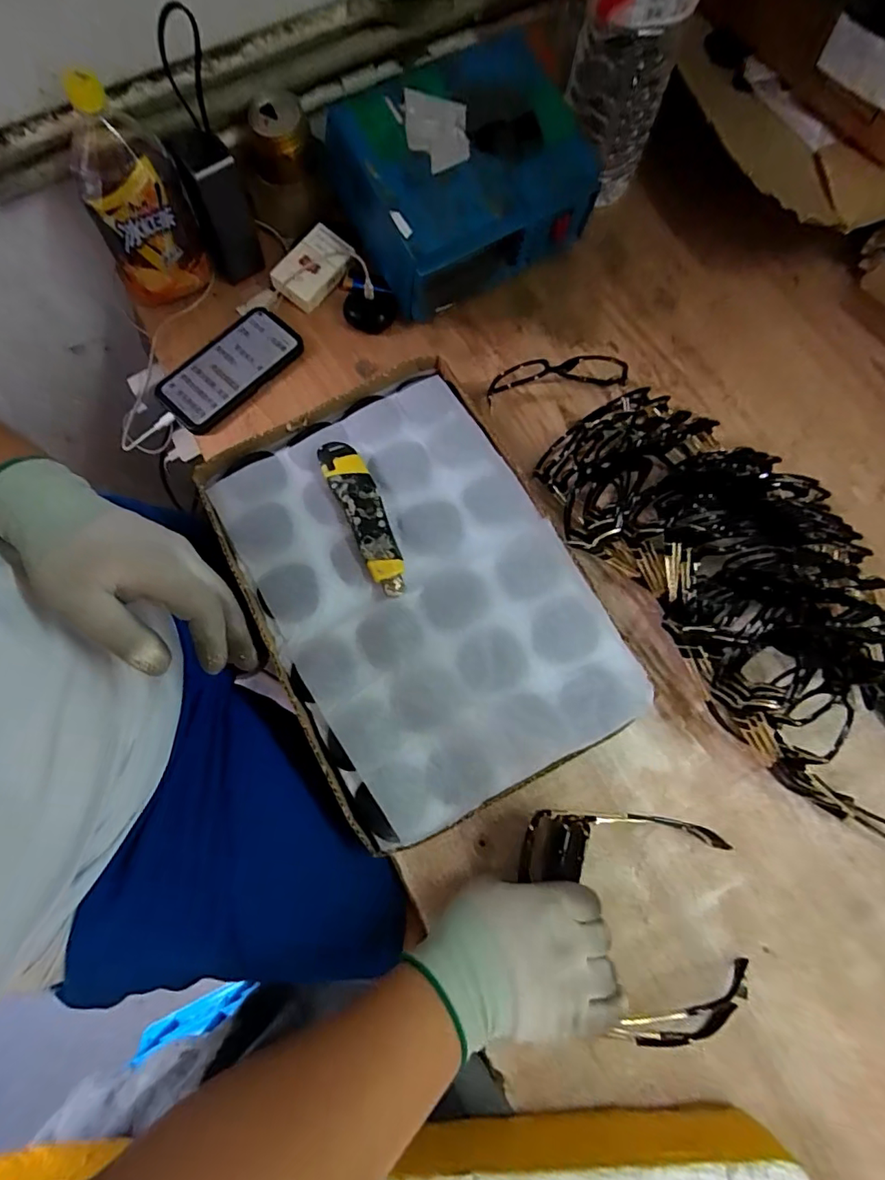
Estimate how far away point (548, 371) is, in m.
0.53
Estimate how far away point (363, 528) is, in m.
0.47
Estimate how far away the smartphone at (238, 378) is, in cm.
58.7
